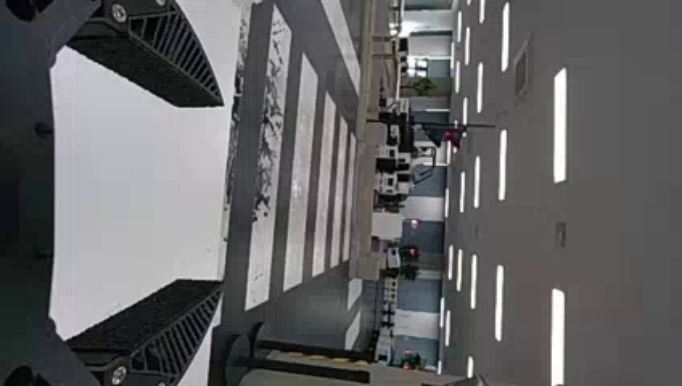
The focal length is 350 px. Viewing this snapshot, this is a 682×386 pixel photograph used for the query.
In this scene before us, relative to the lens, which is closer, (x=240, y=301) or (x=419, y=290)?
(x=240, y=301)

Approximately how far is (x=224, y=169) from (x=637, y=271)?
3.01 m

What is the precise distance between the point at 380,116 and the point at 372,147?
106.0 cm

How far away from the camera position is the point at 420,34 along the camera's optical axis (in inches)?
509.33

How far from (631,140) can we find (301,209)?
2820 millimetres

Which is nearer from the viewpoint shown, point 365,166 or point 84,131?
point 84,131

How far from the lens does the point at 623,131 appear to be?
2745 millimetres

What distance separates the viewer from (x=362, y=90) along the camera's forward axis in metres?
6.78

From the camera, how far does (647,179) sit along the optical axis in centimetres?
242.5

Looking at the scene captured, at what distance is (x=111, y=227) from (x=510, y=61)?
692.9 centimetres

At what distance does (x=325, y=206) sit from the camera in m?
4.53

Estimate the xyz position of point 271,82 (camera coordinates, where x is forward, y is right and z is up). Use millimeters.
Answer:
(2651, -573, 827)

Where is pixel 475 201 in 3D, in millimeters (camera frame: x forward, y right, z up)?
(8632, 3185, -256)

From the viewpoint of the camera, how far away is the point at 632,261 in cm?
253.2

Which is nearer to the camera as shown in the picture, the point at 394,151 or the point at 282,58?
the point at 282,58

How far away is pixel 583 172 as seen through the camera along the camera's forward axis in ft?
11.00

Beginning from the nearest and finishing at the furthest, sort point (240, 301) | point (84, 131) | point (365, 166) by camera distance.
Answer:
1. point (84, 131)
2. point (240, 301)
3. point (365, 166)

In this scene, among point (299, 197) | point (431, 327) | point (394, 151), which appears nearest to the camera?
point (299, 197)

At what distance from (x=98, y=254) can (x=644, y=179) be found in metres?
3.17

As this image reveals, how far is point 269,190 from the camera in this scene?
273.1 cm

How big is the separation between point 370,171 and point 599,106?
16.593ft

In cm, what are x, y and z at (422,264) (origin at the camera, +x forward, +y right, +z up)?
(1374.4, 297.7, -287.8)

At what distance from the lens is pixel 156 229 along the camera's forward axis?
46.8 cm
